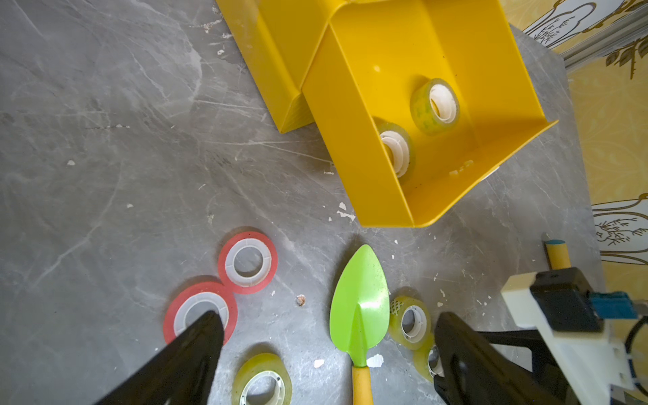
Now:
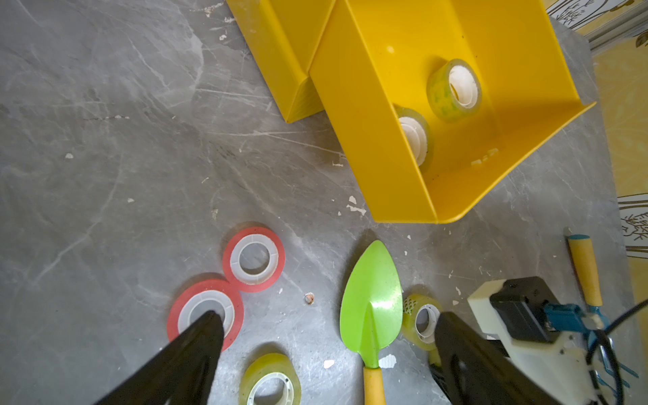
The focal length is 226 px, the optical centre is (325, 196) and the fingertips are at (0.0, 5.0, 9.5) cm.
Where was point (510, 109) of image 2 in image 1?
[486, 123]
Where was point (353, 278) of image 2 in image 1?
[343, 281]
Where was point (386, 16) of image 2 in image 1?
[373, 38]
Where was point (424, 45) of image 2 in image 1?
[408, 65]
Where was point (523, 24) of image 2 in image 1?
[495, 48]
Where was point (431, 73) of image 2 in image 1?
[414, 90]
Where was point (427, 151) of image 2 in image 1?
[409, 162]
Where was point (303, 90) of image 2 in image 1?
[296, 104]
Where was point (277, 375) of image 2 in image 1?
[269, 373]
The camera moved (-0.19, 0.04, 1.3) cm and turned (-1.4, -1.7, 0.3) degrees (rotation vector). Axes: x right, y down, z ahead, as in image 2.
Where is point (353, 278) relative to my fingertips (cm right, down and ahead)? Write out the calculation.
In image 1: (343, 281)
Lens distortion: small
With the camera's turn undone = (343, 281) rotated by (1.4, 1.7, -0.3) degrees = (350, 275)
Parallax in x = 350 - 353 = -3 px, too small to triangulate
Estimated depth ≈ 22.1 cm
Right of the camera ≈ 2.8 cm
Down from the camera ≈ 7.5 cm
From the fingertips = (right, down, depth) - fingertips = (2.8, 7.5, 22.1) - (0.0, 5.0, 9.5) = (2.8, 2.5, 12.6) cm
If I closed now, would that point be between the fingertips? no
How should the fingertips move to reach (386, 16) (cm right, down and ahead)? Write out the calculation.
In image 1: (373, 38)
Lens distortion: small
With the camera's turn undone = (373, 38) rotated by (1.4, 1.7, -0.3) degrees = (380, 28)
Parallax in y = 28 - 16 = 12 px
Pixels from centre = 28 - 196 = -168 px
Depth = (focal length × move down - pixels from centre × move ahead) / parallax = (226 × 0.04 - (-168) × 1.3) / 12 = (9.04 - (-218.4)) / 12 = 227.44 / 12 = 19.0 cm
Right of the camera ≈ 5.1 cm
Down from the camera ≈ -14.2 cm
From the fingertips = (right, down, depth) - fingertips = (5.1, -14.2, 19.0) - (0.0, 5.0, 9.5) = (5.1, -19.2, 9.5) cm
If I closed now, would that point be between the fingertips? no
